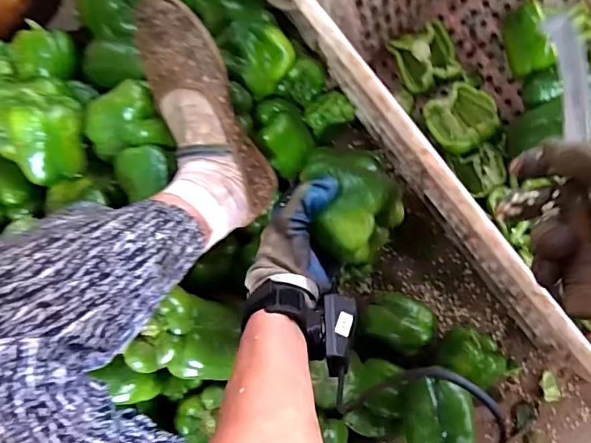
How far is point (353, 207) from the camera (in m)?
0.48
